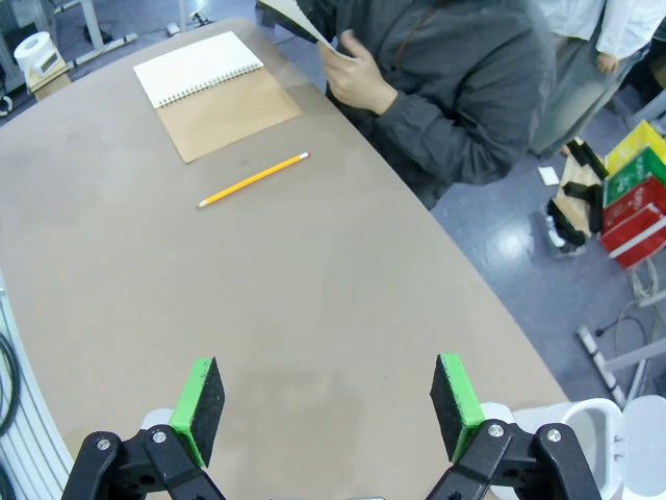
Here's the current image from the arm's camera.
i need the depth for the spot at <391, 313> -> 47.7 cm
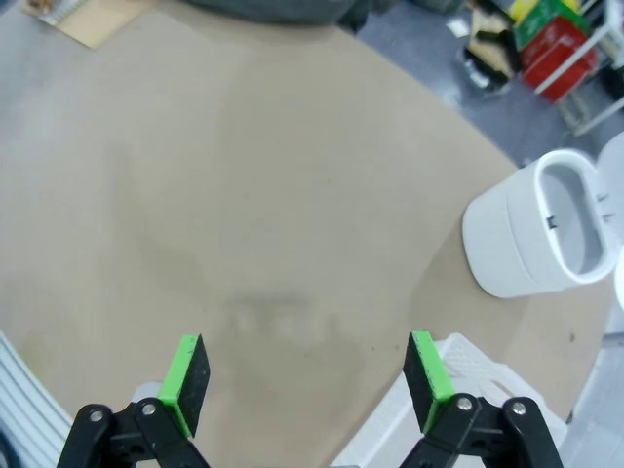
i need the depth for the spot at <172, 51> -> 39.0 cm
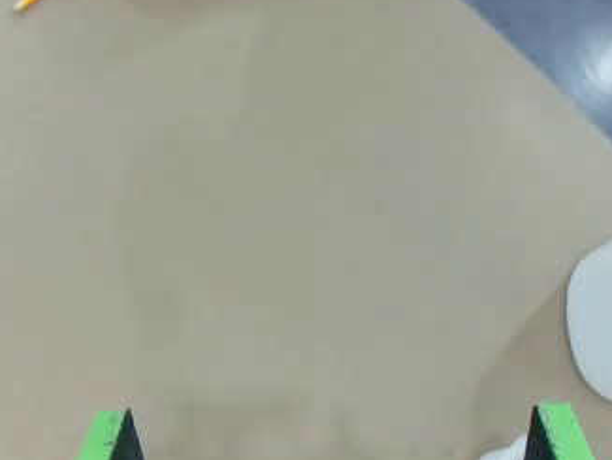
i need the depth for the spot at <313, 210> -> 51.0 cm
